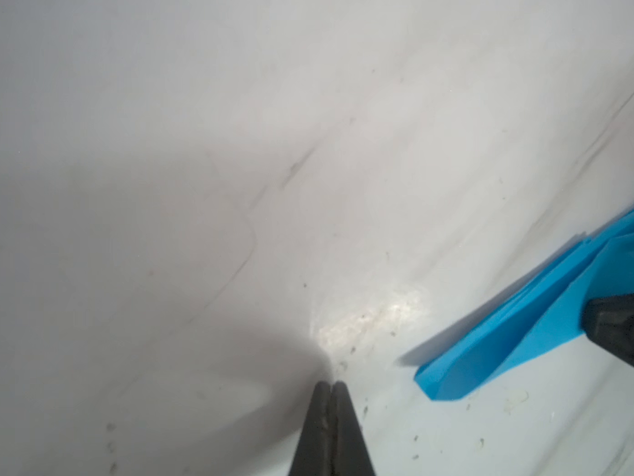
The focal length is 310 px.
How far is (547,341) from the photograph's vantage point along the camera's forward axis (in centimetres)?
12.3

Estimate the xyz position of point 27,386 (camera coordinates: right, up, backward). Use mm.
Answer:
(-67, -32, -76)

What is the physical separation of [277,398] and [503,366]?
0.087 m

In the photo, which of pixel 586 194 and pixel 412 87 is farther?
pixel 586 194

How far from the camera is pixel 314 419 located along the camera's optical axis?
0.078 metres

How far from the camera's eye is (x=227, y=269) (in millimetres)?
84

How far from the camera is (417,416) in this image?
0.366ft

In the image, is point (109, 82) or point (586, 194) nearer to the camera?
point (109, 82)

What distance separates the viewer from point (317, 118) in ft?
0.272

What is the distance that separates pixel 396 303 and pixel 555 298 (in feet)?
0.242

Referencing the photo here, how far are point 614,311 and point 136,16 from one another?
0.184m

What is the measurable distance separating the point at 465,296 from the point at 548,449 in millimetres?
92

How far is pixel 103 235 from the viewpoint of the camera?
74 millimetres

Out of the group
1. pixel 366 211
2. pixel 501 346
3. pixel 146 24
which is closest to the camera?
pixel 146 24

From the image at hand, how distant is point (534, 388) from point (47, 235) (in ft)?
0.572

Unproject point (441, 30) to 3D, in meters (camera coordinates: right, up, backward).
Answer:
(0.038, 0.058, -0.089)

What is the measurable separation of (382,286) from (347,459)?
0.046 m

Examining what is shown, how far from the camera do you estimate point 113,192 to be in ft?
0.241

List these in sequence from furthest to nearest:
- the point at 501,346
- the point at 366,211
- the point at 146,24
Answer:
the point at 501,346 → the point at 366,211 → the point at 146,24

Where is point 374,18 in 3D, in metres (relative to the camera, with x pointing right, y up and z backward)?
(0.016, 0.057, -0.083)

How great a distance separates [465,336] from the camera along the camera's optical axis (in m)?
0.112

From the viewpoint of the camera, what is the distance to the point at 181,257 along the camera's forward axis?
80mm

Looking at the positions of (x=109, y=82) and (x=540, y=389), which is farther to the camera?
(x=540, y=389)
